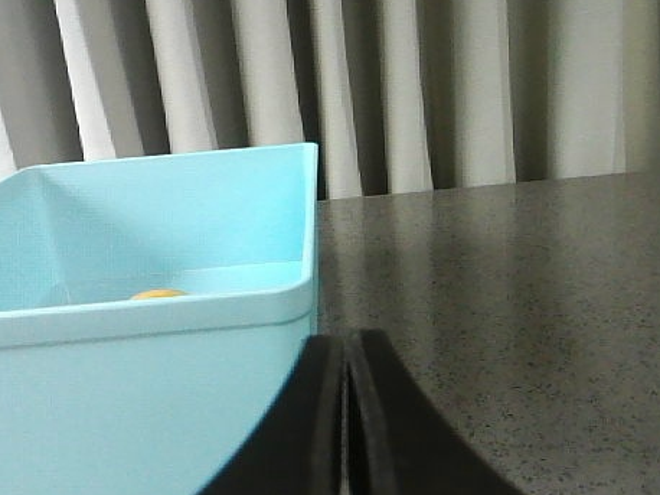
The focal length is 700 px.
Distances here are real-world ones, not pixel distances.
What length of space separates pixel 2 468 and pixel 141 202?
12.09 inches

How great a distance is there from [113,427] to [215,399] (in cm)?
4.4

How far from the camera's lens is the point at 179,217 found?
1.935 ft

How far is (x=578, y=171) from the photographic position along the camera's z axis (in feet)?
2.58

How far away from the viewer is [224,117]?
0.78 metres

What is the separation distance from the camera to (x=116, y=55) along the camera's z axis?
751 mm

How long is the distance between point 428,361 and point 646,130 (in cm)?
51.1

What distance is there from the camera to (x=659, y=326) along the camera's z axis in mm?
436

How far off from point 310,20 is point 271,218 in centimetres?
26.8

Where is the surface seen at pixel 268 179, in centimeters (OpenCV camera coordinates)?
(-5.0, -5.6, 58.0)

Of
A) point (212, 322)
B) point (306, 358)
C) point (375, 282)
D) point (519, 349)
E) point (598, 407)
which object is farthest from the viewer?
point (375, 282)

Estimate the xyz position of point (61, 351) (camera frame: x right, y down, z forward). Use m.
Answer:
(-0.105, 0.040, 0.286)

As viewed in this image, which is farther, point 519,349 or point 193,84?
point 193,84

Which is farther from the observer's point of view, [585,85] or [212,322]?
[585,85]

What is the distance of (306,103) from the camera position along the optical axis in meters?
0.78

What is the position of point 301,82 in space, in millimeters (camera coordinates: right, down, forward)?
(-31, -181, 769)

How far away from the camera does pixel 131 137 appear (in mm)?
783

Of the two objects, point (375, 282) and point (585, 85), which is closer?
point (375, 282)

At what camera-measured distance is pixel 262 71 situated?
74.2cm

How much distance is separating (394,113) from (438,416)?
0.69m

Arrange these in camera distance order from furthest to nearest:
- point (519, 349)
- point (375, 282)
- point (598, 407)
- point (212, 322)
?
point (375, 282)
point (519, 349)
point (598, 407)
point (212, 322)

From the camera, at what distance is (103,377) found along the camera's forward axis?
291 mm

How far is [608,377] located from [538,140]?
46.2cm
